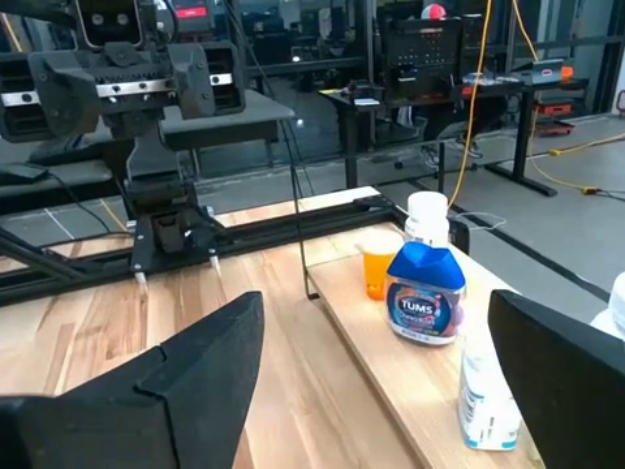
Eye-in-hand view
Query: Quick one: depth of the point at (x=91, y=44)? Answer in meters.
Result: 0.358 m.
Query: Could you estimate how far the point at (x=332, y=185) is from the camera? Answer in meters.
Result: 3.199 m.
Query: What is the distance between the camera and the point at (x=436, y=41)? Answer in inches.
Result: 86.9 in.
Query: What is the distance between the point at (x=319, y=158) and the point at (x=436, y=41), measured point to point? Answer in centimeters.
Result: 165.8 cm.
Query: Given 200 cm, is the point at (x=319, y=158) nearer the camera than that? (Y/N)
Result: N.
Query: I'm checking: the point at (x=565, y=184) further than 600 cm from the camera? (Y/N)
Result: N.
